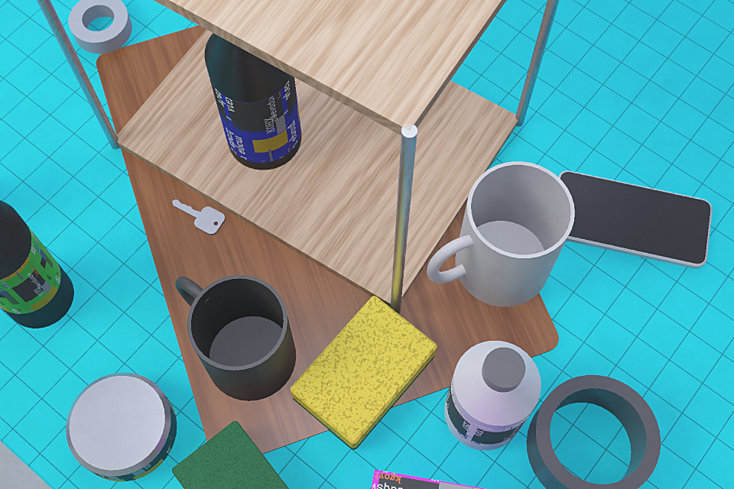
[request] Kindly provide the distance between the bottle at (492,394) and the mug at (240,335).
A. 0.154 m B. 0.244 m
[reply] B.
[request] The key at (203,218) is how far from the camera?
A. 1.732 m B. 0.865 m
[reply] B.
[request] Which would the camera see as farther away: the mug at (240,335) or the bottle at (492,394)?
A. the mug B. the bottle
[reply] A.
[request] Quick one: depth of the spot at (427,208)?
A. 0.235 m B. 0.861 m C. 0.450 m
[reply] B.
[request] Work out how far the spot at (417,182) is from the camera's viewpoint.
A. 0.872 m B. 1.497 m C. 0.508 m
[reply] A.
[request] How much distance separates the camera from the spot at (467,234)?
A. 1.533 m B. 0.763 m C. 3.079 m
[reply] B.
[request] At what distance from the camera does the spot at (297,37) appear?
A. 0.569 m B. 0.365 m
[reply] A.
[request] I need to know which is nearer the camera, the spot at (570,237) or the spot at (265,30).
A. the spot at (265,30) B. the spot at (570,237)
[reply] A.
